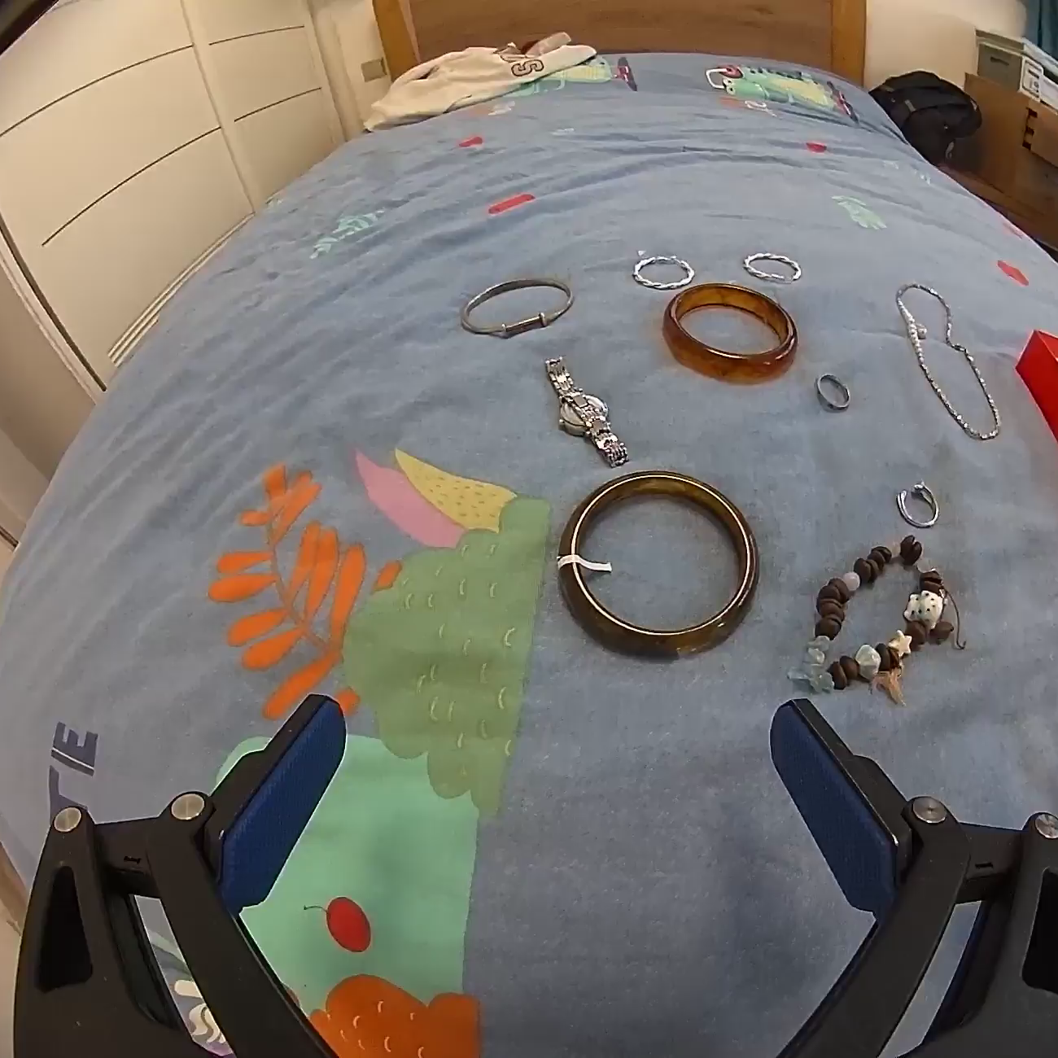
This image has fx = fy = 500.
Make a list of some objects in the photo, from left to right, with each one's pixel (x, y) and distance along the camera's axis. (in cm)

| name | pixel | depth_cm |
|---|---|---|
| amber bangle | [618, 635] | 17.4 |
| amber bangle | [702, 358] | 23.4 |
| brown beaded bracelet | [880, 665] | 15.6 |

